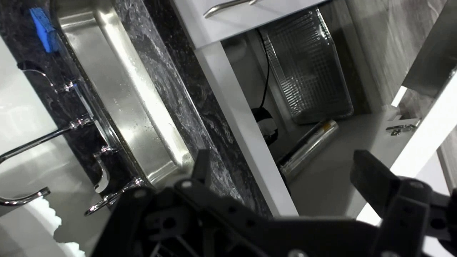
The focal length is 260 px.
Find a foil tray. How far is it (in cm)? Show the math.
Position in the image: (306, 67)
Edge pixels: (275, 80), (339, 59)
Apparent size = √((339 − 275)² + (80 − 59)²) = 67 px
Actual size ≈ 31.2 cm
Depth = focal length × actual size / apparent size = 260 × 31.2 / 67 = 121.1 cm
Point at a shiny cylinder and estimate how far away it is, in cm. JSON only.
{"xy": [311, 149], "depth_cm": 85.7}
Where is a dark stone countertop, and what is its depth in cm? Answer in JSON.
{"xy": [168, 67], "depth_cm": 38.2}
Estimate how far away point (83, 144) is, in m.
0.800
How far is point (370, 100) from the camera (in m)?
1.012
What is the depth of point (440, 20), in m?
0.769
